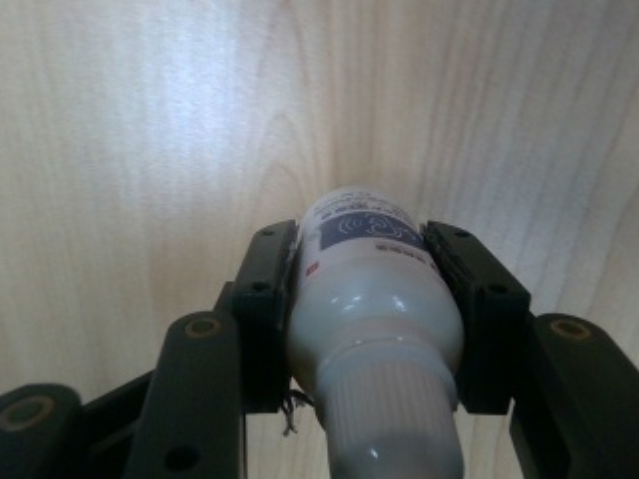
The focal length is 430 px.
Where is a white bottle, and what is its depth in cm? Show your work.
Pixel: (374, 324)
Endpoints: (288, 333), (462, 333)
Size in pixels = 462 - 288 = 174 px
True size ≈ 3.1 cm
Distance from the camera = focal length * true size / size in pixels = 430 * 3.1 / 174 = 7.7 cm
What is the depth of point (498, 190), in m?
0.138
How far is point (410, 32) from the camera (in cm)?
12.0
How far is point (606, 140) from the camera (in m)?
0.129
